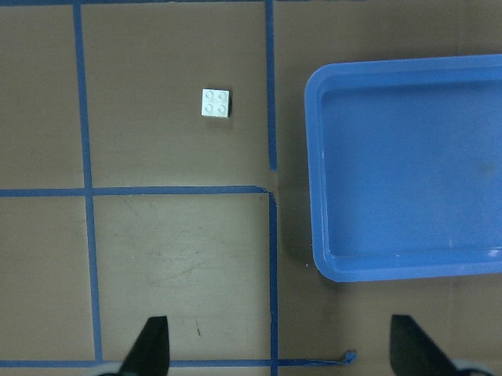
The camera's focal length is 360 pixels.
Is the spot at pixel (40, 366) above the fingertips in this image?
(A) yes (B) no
(B) no
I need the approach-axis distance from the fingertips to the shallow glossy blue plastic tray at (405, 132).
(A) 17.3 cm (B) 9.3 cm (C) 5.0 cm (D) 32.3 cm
(D) 32.3 cm
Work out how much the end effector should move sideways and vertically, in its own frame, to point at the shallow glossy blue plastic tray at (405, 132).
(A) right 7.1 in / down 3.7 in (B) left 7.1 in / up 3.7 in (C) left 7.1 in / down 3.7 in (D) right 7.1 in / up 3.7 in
(D) right 7.1 in / up 3.7 in
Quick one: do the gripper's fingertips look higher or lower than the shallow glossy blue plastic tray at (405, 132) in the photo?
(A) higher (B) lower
(B) lower
